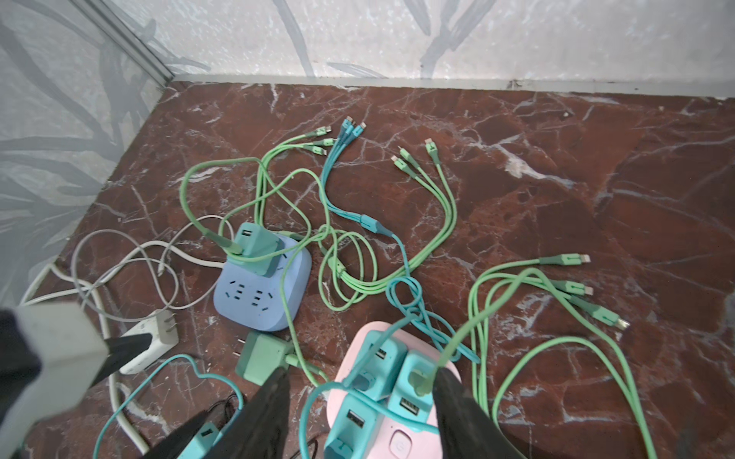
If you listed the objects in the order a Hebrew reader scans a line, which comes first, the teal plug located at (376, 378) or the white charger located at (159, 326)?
the teal plug
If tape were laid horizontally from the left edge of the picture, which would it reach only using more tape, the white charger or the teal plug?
the teal plug
